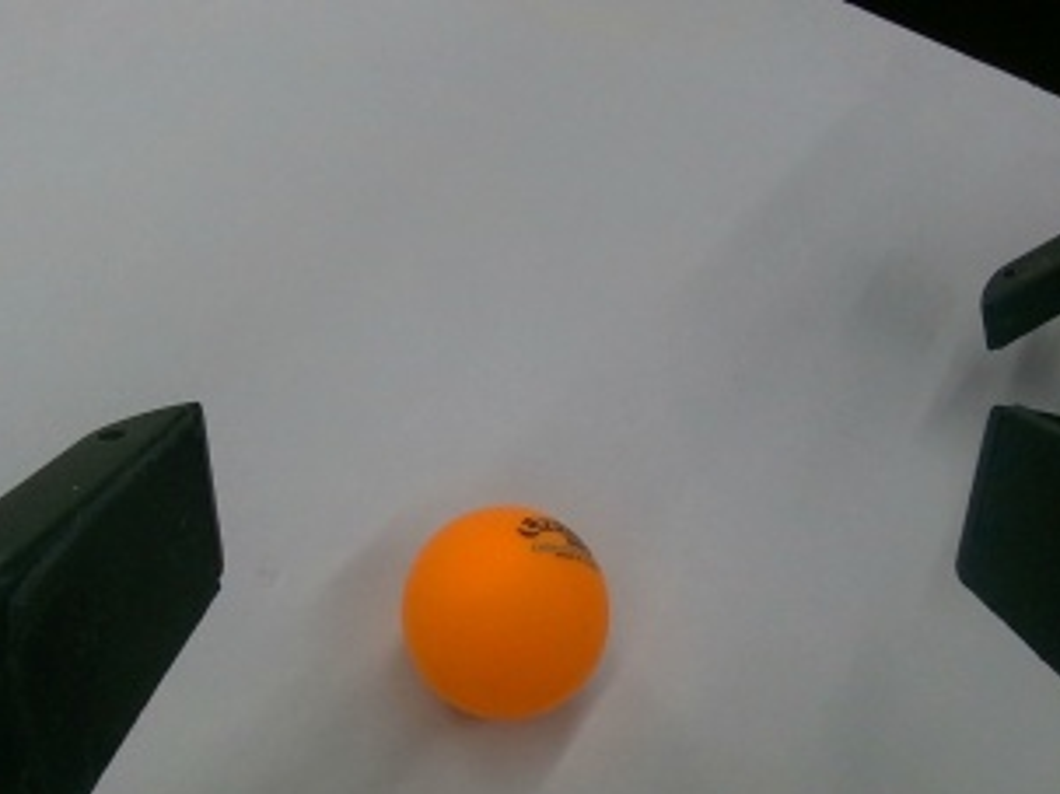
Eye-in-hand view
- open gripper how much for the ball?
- Approx. 38 mm.
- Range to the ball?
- Approx. 134 mm.
